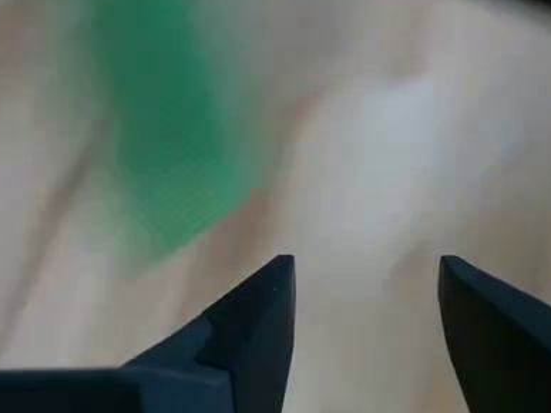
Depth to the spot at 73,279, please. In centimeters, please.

roughly 26.2 cm

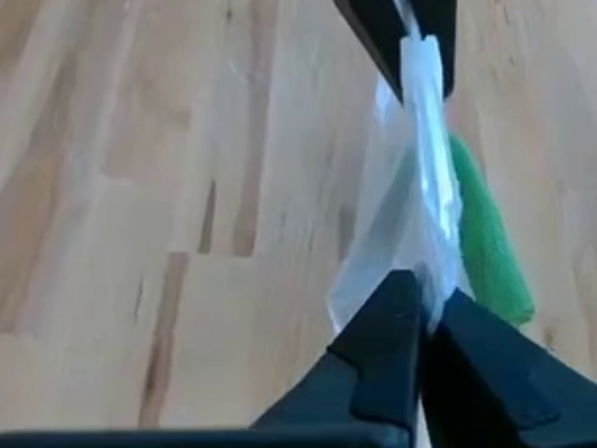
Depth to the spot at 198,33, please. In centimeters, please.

roughly 39.7 cm

